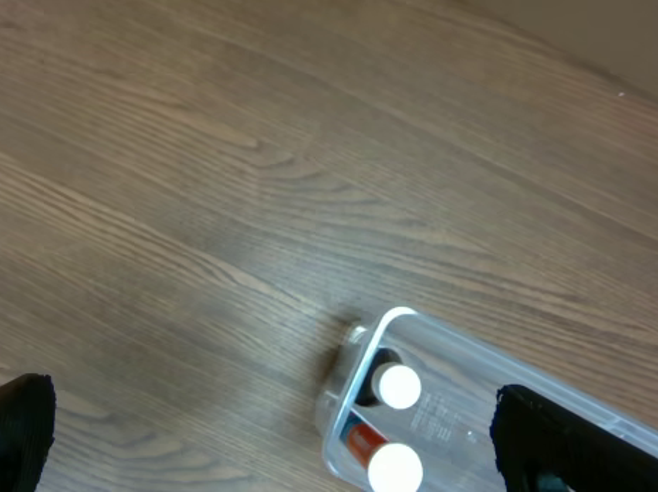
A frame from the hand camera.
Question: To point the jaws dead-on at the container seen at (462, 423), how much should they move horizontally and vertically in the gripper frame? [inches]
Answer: Move 7.1 inches right and 10.9 inches down.

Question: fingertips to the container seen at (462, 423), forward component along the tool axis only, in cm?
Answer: Close to 24.2 centimetres.

